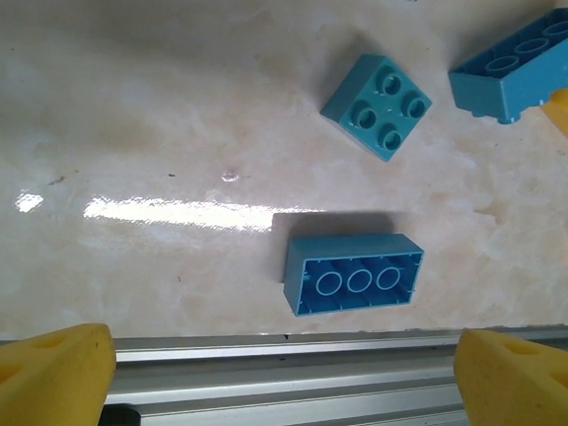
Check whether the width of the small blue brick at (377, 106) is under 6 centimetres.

yes

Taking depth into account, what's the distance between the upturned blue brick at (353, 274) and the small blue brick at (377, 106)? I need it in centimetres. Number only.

7.7

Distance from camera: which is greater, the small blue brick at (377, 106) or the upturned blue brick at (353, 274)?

upturned blue brick

